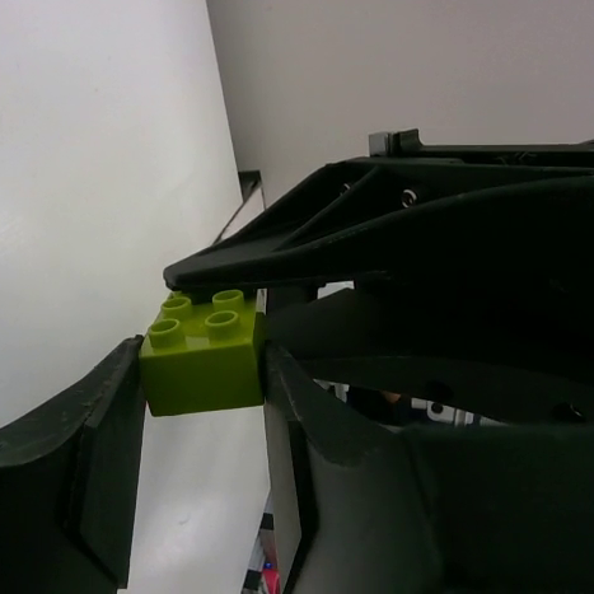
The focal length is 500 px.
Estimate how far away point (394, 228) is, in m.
0.132
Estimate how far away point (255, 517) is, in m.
0.847
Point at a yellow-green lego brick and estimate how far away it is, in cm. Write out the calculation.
Pixel: (201, 346)
Endpoints: (141, 355), (259, 350)
Apparent size = sqrt((259 - 141)**2 + (355 - 350)**2) = 118 px
Physical size ~ 3.1 cm
Depth = focal length * physical size / apparent size = 500 * 3.1 / 118 = 13.1 cm
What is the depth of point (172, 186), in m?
0.571
